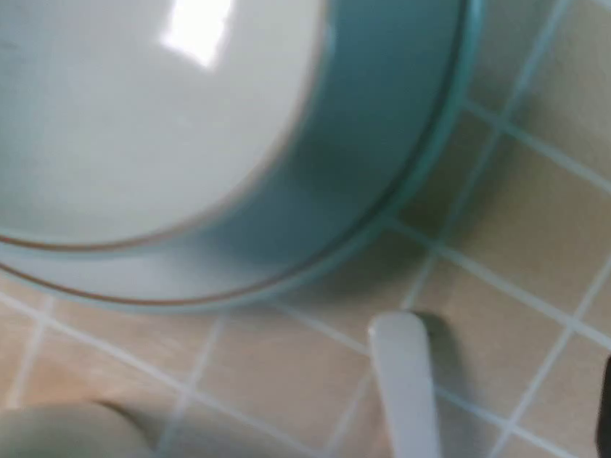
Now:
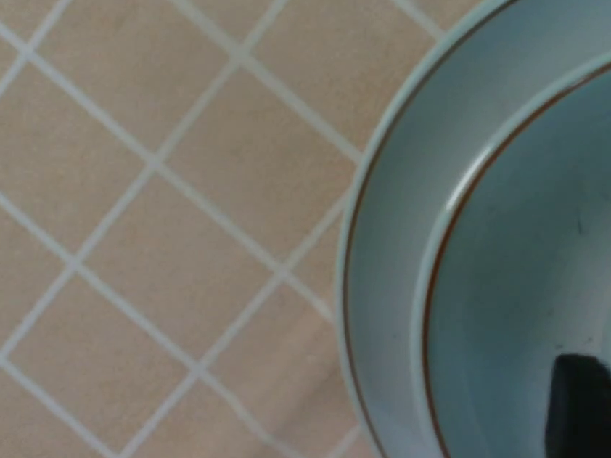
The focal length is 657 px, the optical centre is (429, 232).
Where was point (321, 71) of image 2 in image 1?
out of view
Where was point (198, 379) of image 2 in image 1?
out of view
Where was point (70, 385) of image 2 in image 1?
out of view
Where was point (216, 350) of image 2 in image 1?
out of view
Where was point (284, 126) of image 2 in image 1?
out of view
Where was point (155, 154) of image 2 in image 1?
out of view
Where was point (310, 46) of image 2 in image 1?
out of view
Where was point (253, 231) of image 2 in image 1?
out of view
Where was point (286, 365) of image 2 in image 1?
out of view
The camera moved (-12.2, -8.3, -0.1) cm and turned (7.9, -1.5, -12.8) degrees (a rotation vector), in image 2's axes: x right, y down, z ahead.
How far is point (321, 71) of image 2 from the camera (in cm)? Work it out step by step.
Match in image 1: out of view, so can't triangulate
Estimated depth ≈ 18.2 cm
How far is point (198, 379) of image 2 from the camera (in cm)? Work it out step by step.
Match in image 1: out of view, so can't triangulate
Estimated depth ≈ 19.6 cm
